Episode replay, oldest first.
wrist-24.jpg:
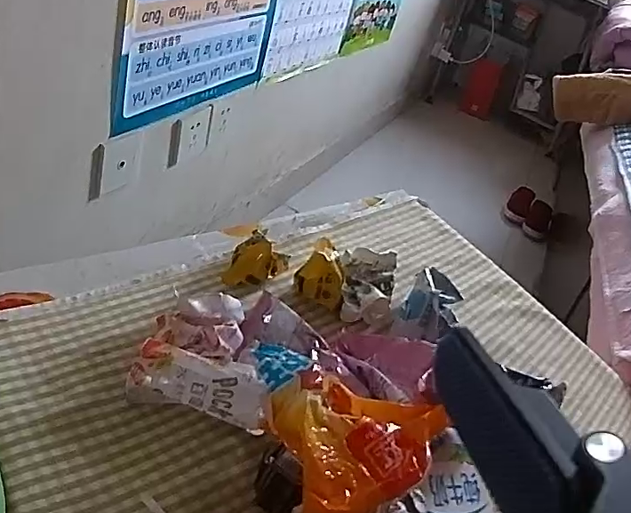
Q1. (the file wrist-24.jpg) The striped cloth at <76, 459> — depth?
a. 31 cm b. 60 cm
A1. a.

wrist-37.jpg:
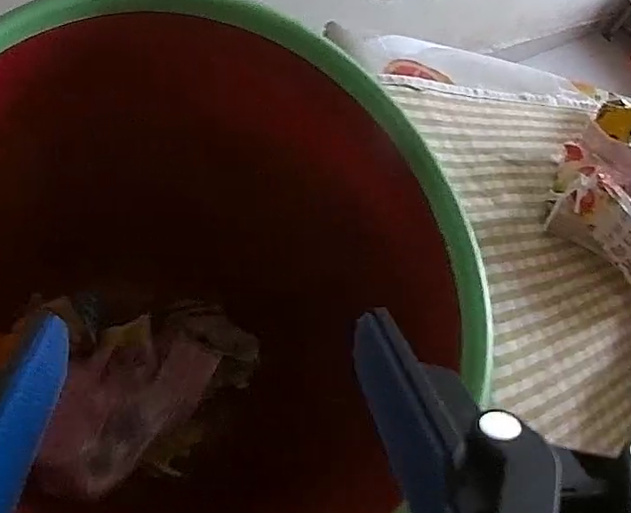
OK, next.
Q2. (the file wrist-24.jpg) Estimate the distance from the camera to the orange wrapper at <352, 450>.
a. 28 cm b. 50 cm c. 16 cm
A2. a.

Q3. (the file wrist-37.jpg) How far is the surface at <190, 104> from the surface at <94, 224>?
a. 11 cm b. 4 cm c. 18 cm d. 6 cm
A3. a.

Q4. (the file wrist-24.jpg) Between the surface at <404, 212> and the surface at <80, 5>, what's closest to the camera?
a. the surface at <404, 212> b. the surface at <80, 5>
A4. b.

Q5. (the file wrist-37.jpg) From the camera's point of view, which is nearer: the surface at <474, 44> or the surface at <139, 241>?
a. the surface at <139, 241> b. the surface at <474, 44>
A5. a.

